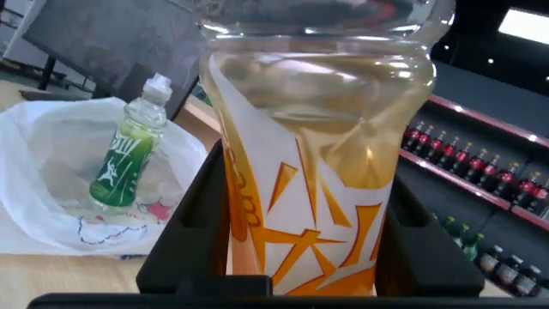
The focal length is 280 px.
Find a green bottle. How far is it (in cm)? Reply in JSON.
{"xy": [128, 154], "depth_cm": 43.0}
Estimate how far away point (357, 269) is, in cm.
8.4
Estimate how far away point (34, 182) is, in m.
0.381
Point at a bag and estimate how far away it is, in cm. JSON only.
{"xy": [51, 197], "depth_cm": 40.3}
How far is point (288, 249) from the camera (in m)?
0.081
